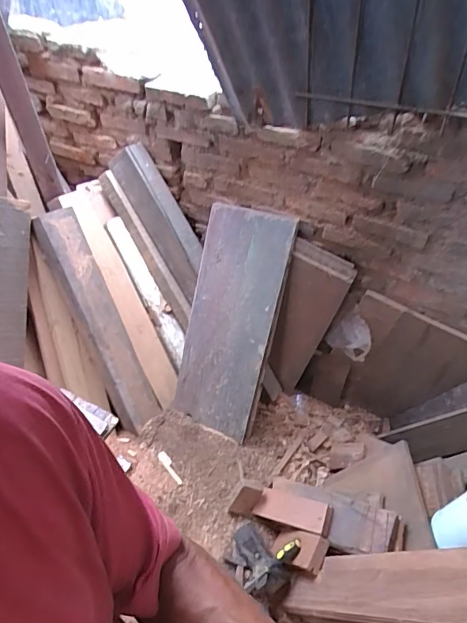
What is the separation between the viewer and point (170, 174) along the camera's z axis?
1.388 metres

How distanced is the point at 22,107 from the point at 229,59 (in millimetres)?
591

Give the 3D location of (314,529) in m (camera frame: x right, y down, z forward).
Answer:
(0.216, 0.583, 1.172)

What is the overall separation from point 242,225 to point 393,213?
16.38 inches

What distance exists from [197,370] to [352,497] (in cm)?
60.5

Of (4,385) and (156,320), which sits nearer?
(4,385)

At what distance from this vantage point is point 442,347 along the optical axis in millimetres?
1357

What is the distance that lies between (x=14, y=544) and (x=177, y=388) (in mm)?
1289

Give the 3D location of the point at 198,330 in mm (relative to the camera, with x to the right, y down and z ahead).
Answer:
(-114, 63, 1434)

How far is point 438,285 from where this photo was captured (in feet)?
4.035

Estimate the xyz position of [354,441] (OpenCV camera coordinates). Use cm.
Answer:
(41.8, 44.9, 151.6)

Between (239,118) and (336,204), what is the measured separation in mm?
342

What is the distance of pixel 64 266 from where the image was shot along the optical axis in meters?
1.260

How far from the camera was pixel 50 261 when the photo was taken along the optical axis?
125.8 cm

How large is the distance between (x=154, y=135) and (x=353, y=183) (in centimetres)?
59.5

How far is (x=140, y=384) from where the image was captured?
56.96 inches

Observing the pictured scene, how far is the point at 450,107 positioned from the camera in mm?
865

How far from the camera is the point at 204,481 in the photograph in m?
1.374

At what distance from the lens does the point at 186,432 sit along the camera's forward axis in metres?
1.469

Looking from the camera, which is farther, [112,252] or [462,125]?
[112,252]

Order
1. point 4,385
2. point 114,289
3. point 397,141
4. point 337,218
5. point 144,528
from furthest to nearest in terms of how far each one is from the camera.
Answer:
point 114,289
point 337,218
point 397,141
point 144,528
point 4,385

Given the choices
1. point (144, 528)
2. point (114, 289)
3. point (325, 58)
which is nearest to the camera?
point (144, 528)

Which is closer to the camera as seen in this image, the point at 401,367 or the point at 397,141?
the point at 397,141
